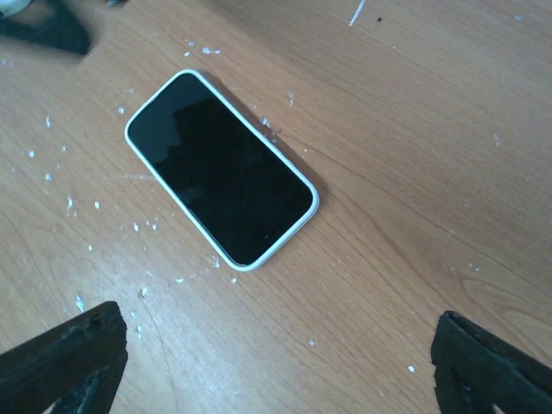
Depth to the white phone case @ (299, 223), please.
22.0 centimetres.
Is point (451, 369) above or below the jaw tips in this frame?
Below.
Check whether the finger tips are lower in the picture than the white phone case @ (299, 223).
Yes.
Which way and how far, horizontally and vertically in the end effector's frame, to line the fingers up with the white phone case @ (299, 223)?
Right: 1.2 centimetres, down: 3.9 centimetres.
